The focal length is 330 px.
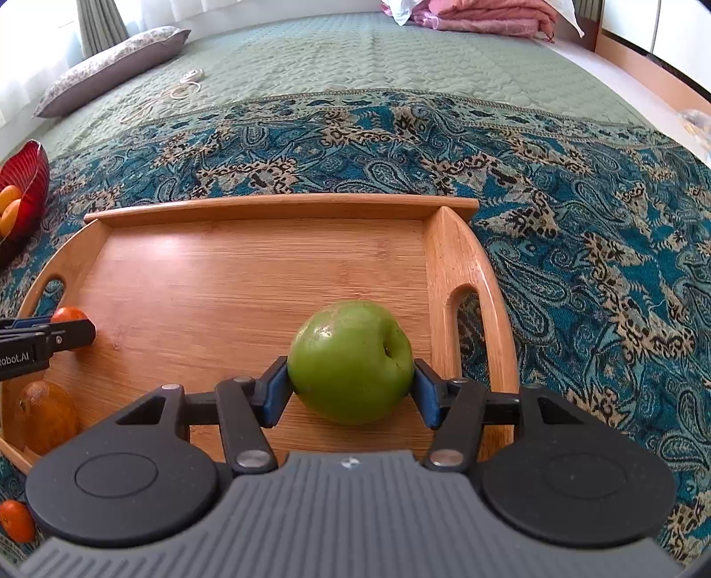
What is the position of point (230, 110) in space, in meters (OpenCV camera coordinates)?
(-0.180, -0.258, 0.426)

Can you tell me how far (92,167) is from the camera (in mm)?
392

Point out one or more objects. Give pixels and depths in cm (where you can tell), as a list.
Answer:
- green apple (350,360): 11.1 cm
- brownish-orange fruit (46,415)

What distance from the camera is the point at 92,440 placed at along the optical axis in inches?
1.99

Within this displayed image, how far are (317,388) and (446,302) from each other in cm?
10.8

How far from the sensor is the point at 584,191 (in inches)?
10.77

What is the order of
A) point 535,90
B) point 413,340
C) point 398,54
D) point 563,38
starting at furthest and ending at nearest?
point 563,38 > point 398,54 > point 535,90 > point 413,340

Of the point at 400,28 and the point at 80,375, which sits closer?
the point at 80,375

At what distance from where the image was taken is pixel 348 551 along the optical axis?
0.116ft

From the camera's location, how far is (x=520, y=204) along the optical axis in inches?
9.79

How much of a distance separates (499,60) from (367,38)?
35.3 cm

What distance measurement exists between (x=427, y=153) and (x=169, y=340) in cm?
28.9

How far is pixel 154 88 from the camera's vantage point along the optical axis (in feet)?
2.142

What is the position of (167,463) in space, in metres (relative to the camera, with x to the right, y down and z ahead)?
(-0.035, 0.035, 0.050)

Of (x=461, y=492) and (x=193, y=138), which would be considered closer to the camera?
(x=461, y=492)

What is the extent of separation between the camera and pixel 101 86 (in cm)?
79.9

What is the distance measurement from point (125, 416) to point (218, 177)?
30.2cm

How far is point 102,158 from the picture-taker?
0.401 meters
